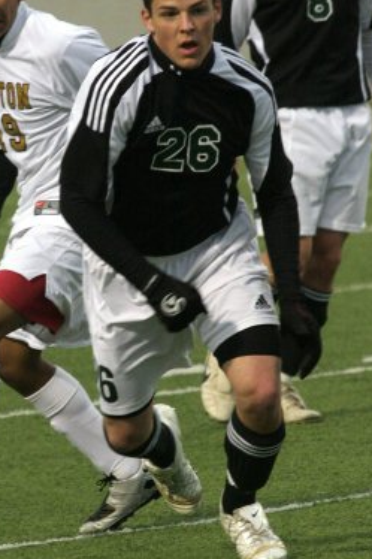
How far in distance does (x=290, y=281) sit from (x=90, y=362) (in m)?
9.39

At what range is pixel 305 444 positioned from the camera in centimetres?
1601

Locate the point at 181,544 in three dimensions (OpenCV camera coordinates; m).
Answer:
(-0.01, 0.87, 13.00)

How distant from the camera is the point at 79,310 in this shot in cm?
1338

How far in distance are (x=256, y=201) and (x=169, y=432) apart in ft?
3.63

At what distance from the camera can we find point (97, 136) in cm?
1163

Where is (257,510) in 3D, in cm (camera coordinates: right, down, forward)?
(22, 72, 1232)

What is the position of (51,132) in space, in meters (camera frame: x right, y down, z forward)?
(-0.47, -0.52, 13.84)

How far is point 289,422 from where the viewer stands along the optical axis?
16.9 m

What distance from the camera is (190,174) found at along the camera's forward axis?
1197cm

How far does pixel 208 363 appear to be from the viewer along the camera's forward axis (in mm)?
17435

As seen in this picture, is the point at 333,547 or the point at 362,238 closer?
the point at 333,547

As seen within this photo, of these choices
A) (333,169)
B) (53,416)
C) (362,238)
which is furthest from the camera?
(362,238)

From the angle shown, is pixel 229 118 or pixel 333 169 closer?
pixel 229 118

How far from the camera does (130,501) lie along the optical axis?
13.6 meters

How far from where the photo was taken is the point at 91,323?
12357mm

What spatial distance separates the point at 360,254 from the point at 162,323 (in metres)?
16.6

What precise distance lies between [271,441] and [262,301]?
430mm

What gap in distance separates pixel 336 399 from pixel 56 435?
1441 millimetres

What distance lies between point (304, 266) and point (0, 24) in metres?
4.00

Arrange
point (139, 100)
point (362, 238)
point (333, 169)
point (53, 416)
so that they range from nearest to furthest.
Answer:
point (139, 100), point (53, 416), point (333, 169), point (362, 238)

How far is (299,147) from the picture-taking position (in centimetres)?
1727

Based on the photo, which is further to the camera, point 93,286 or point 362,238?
point 362,238
